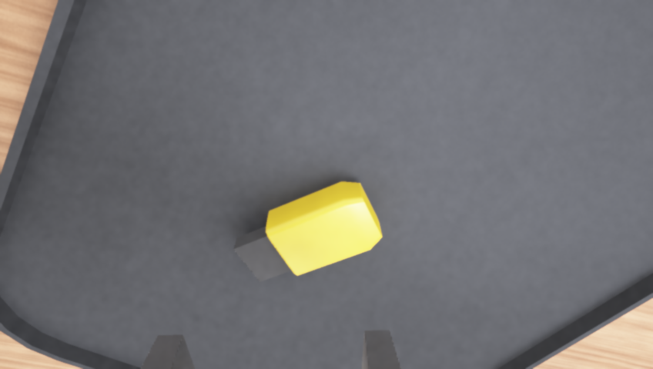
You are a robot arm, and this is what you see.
Question: Can you see if the spot at pixel column 185, row 86 is left of the fingertips?
(A) Yes
(B) No
Answer: (A) Yes

Question: Tell me how much farther the gripper must advance to line up with the plug. Round it.
Answer: 4 centimetres

Question: Give the horizontal offset in the image from the fingertips to the plug. Round it.
Answer: 1 centimetre right

